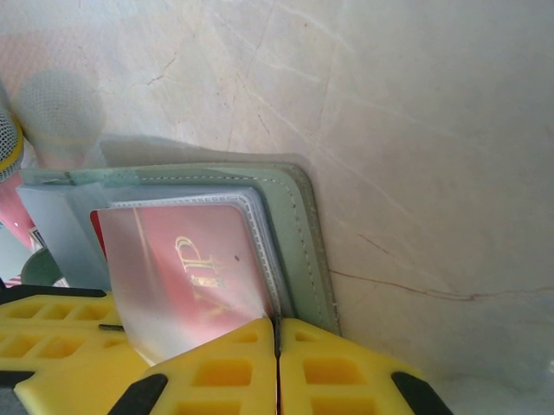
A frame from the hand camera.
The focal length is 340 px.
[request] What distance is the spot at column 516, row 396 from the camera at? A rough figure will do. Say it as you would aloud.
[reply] sixty millimetres
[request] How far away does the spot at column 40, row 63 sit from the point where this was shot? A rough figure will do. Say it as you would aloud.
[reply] one hundred thirty-seven millimetres
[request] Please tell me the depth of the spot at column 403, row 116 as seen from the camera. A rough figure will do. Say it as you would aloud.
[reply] fifty-one millimetres
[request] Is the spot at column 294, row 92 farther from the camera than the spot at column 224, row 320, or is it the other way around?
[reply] the spot at column 224, row 320
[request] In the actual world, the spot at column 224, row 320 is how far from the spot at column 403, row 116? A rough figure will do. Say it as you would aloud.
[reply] seventy-three millimetres
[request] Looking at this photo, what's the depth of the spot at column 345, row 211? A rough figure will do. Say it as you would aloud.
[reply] sixty-seven millimetres
